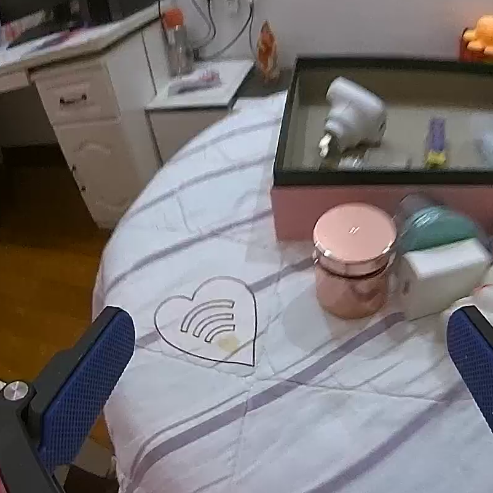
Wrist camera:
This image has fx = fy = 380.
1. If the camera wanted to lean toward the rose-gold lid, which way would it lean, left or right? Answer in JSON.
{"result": "right"}
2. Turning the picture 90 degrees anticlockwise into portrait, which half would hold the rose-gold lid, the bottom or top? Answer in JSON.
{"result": "top"}
